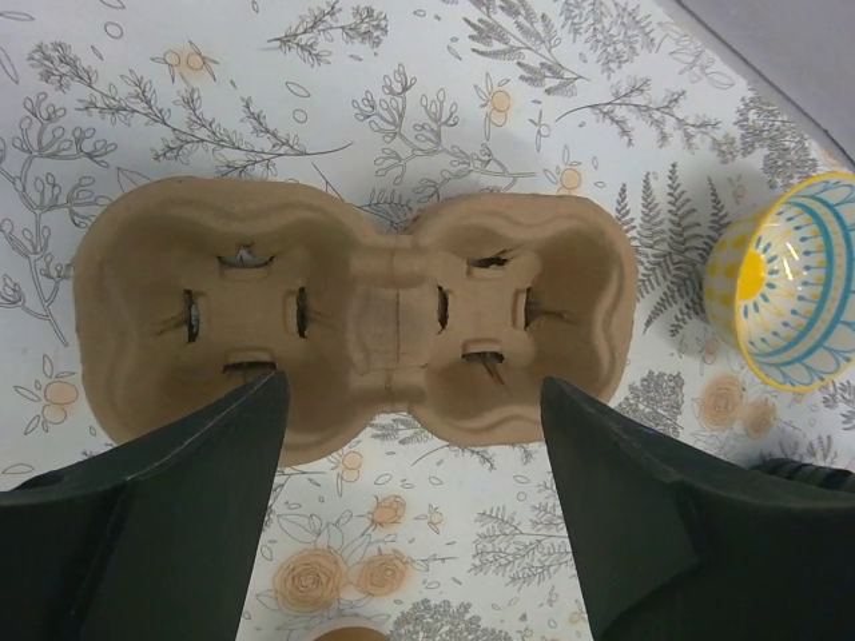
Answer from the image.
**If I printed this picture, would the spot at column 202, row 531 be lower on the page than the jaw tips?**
Yes.

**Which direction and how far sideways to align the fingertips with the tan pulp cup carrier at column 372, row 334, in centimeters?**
Left 1.6 cm.

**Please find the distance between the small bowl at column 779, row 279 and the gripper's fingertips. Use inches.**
Around 12.0 in.

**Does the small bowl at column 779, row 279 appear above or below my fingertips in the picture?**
Above.

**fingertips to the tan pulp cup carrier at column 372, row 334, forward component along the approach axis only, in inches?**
Around 1.7 in.

